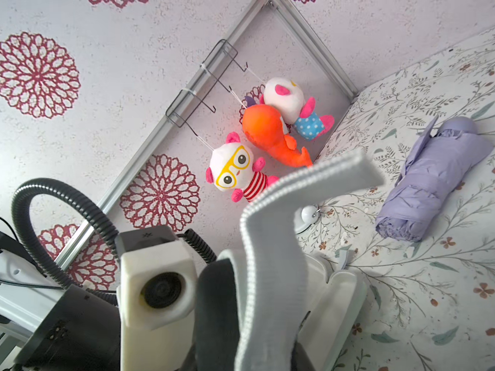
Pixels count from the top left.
How wide does the lilac umbrella measure?
Options: 0.030 meters | 0.064 meters
Answer: 0.064 meters
I'd like the distance from the camera to the lilac umbrella.
Options: 0.197 meters | 0.460 meters | 0.301 meters
Answer: 0.301 meters
